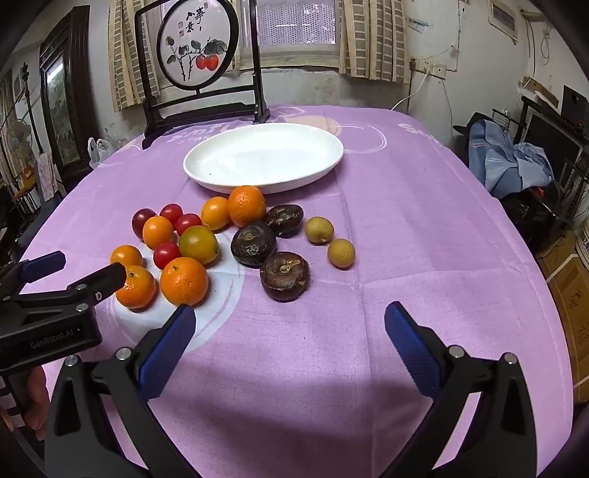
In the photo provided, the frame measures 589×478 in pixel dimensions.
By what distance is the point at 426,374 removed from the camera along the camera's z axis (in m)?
0.061

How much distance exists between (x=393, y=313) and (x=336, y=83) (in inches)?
46.84

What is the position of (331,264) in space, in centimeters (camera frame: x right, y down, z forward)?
(3.7, 2.2, 21.0)

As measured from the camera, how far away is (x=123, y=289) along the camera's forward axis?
0.159m

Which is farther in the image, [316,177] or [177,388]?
[316,177]

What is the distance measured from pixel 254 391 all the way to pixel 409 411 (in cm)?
11.2

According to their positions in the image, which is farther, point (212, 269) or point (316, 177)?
point (316, 177)

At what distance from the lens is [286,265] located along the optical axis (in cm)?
18.4

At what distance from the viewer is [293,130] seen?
0.415m

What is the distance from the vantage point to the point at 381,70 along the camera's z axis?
0.722 meters

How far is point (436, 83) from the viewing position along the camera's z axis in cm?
80.7

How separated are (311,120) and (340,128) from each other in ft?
0.274

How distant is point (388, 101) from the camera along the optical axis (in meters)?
0.951

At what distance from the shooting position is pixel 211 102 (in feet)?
3.389

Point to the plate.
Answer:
(206, 175)

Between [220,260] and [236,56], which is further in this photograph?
[236,56]

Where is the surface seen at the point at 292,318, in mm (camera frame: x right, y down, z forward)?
(0, 62, 171)

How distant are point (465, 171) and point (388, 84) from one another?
86.8 centimetres
